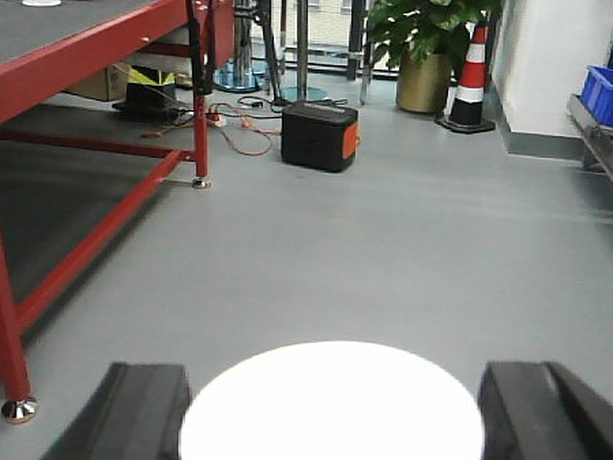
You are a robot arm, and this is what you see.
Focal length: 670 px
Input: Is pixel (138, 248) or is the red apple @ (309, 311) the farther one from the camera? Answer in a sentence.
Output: No red apple in view, so I can't say.
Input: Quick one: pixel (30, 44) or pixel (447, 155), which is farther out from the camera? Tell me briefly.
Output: Farther: pixel (447, 155)
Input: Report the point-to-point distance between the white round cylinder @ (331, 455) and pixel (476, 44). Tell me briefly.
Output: Approximately 11.3 ft.
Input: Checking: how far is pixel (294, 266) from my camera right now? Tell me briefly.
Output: 7.2 ft or so.
